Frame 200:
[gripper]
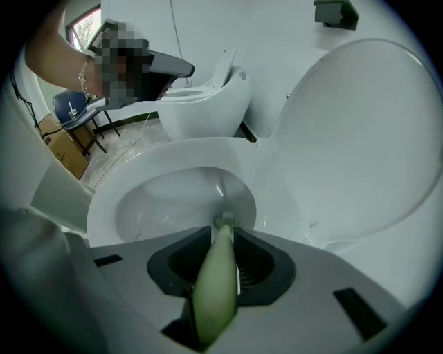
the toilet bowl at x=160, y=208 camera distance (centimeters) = 31.4
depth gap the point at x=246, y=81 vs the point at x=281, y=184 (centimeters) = 26.9
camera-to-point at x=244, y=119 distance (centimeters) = 103.8
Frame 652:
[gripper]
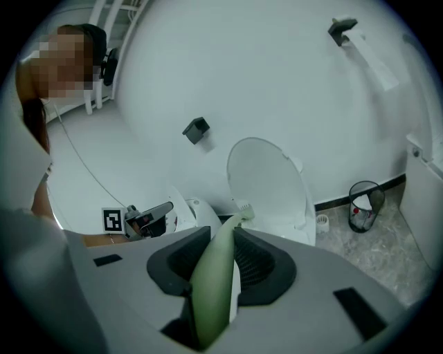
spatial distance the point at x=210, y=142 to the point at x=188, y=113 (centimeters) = 29.5
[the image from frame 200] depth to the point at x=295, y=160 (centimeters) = 23.3
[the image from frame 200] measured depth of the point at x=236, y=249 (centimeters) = 9.6
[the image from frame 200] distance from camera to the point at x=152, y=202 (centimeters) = 29.1
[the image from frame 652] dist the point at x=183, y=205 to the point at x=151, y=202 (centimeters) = 76.1
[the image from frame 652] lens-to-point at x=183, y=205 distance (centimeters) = 84.7
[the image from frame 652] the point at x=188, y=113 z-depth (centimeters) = 73.0
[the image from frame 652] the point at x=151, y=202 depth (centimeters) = 125.2
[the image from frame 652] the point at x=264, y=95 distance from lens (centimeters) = 46.6
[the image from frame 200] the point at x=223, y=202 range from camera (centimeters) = 38.7
